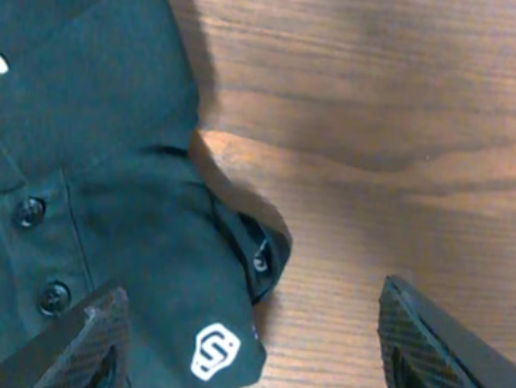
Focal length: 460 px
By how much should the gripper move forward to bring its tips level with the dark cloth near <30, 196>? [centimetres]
11.6
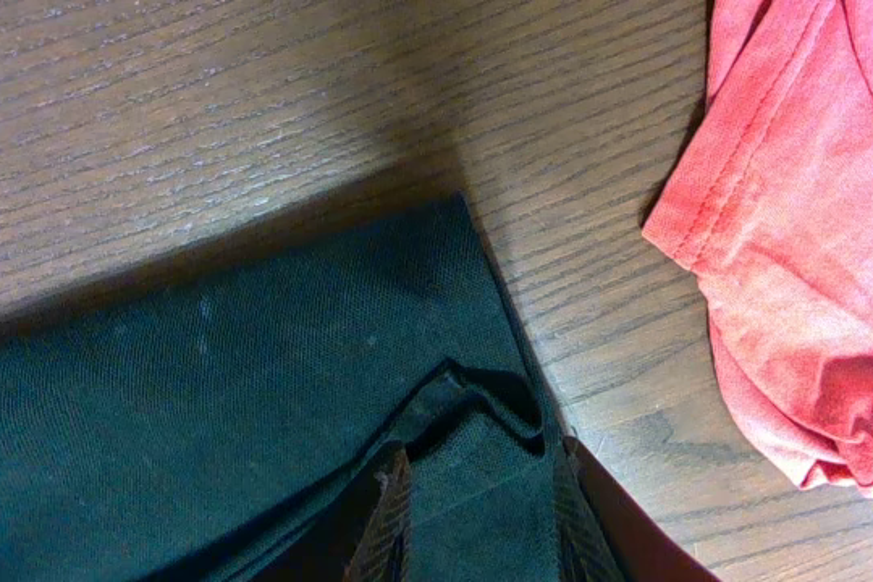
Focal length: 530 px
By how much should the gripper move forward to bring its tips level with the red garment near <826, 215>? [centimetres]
8.8
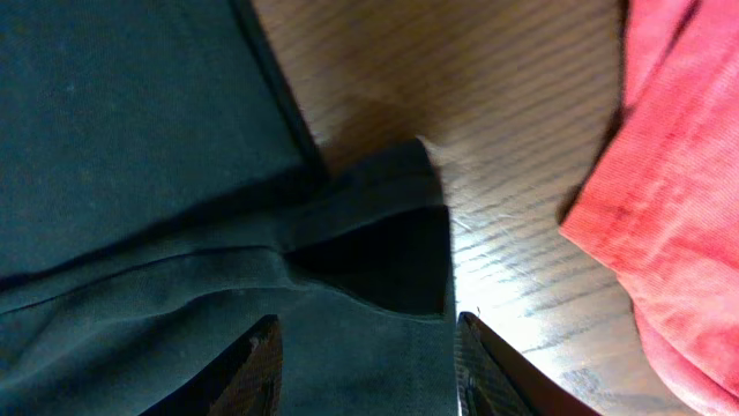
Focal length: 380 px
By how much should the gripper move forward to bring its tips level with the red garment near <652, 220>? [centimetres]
3.1
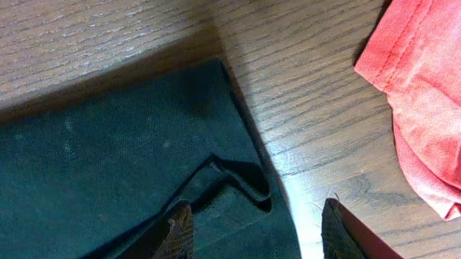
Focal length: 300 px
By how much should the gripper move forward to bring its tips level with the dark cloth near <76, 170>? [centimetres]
5.9
